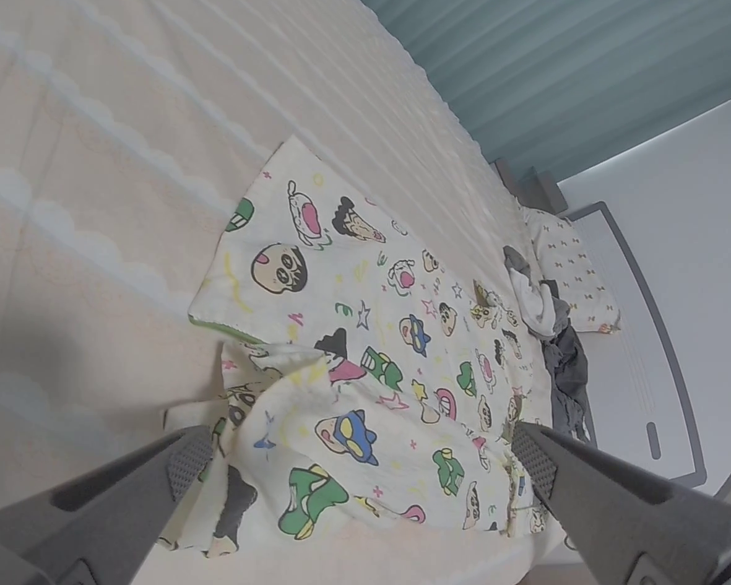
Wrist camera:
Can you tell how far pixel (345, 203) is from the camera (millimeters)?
Pixel (345, 203) sits about 317 millimeters away.
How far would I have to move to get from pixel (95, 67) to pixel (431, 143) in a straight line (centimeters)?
roughly 66.9 centimeters
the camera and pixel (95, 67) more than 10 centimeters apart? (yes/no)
yes
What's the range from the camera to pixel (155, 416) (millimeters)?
It's roughly 127 millimeters from the lens.
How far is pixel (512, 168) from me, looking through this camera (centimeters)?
It's about 180.1 centimeters away.
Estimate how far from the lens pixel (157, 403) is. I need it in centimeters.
Depth: 13.0 centimeters.
